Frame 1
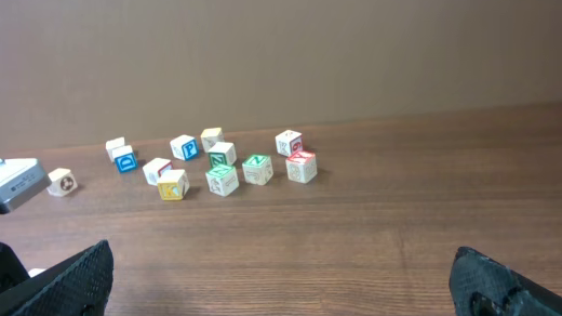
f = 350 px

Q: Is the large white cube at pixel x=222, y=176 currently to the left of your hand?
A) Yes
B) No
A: A)
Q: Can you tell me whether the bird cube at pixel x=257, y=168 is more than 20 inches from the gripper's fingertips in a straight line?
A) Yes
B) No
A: B)
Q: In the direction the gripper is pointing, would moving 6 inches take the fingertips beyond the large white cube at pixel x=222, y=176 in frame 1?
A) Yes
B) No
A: B)
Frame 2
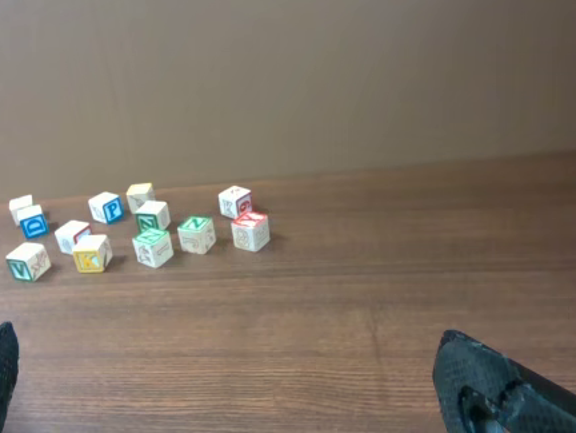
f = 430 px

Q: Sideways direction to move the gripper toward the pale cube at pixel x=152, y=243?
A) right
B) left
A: B)
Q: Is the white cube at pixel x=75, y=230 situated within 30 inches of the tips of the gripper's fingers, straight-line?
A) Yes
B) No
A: A)
